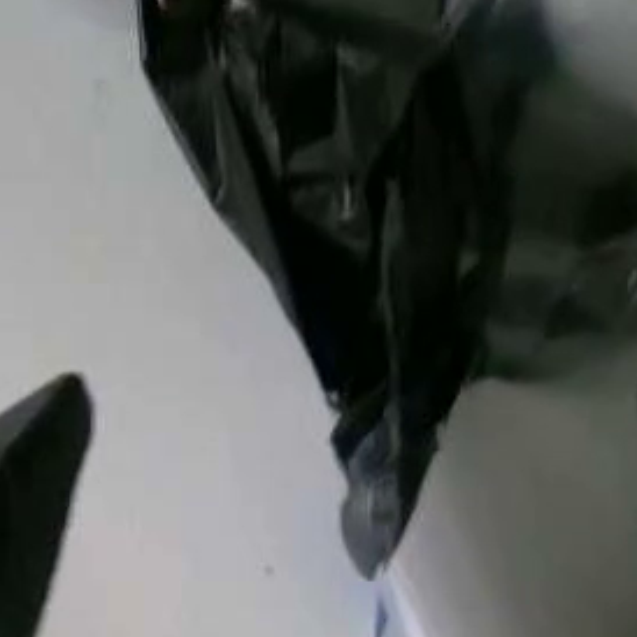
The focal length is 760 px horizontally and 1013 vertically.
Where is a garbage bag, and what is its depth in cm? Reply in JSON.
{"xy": [373, 110], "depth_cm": 13.7}
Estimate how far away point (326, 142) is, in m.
0.144
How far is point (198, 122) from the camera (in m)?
0.158
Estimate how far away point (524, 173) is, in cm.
14.1
